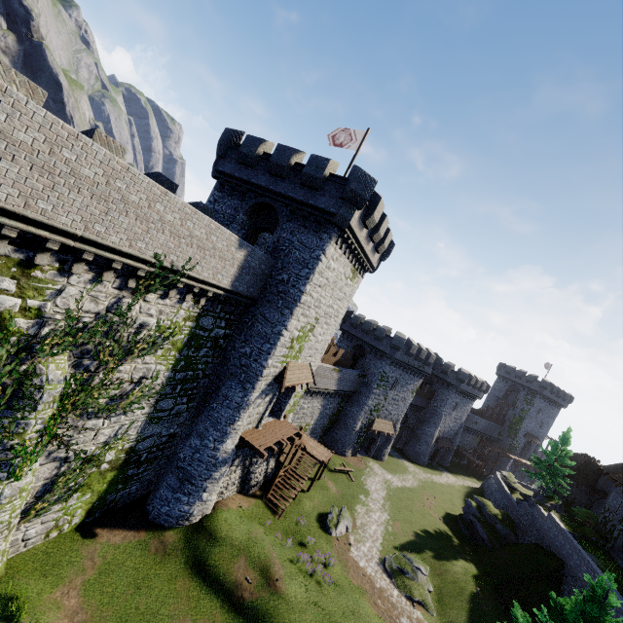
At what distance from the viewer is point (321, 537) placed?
78.3 feet

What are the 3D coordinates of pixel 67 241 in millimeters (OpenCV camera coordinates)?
(-7174, -2048, 9164)

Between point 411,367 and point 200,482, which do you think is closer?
point 200,482

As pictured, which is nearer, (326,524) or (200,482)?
(200,482)

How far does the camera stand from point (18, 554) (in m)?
13.2

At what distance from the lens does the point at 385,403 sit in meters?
42.6

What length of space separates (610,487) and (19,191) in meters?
57.1

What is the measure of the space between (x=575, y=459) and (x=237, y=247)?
53201mm

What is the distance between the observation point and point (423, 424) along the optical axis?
2104 inches

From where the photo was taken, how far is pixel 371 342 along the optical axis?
42188mm

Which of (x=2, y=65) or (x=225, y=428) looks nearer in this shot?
(x=2, y=65)

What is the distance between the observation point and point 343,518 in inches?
1029

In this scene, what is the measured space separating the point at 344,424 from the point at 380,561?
53.4 feet

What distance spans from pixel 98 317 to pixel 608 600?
20.1 metres

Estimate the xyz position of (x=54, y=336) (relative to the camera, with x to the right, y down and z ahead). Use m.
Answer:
(-8.33, 0.81, 10.12)

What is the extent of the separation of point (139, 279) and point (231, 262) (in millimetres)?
4559

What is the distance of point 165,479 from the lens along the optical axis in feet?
60.2

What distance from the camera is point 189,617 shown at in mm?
14602

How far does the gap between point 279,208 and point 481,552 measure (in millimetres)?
39417

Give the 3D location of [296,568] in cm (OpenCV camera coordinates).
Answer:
(-92, 1565, 1894)

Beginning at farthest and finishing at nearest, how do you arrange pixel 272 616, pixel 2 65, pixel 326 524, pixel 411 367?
pixel 411 367, pixel 326 524, pixel 272 616, pixel 2 65

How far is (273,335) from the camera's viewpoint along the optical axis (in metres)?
18.4

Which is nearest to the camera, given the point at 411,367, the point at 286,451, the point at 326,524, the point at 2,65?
the point at 2,65
